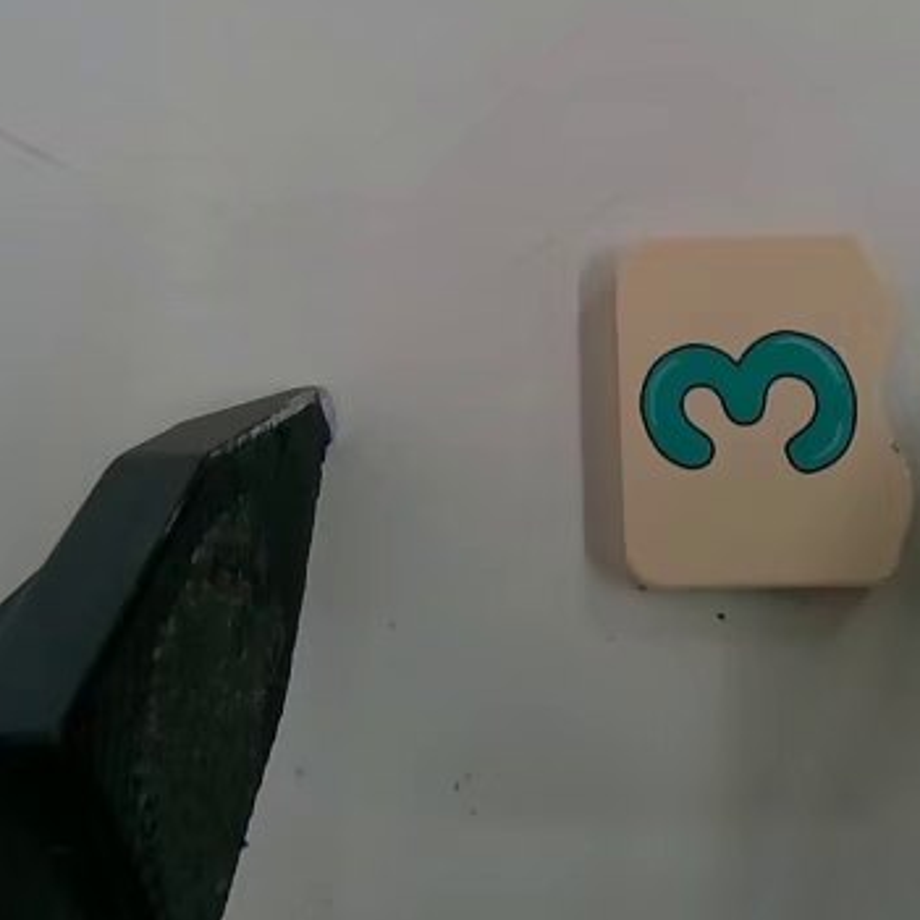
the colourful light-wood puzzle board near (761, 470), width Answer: 0.026m
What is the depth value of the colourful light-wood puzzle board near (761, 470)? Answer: 0.100m
